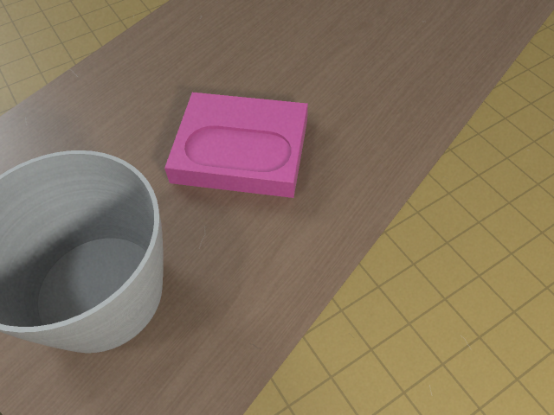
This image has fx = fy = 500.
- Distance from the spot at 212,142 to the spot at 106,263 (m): 0.123
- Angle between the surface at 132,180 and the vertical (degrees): 7
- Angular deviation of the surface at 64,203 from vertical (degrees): 11
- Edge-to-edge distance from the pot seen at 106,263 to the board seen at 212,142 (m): 0.053
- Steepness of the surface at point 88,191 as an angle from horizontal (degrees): 79
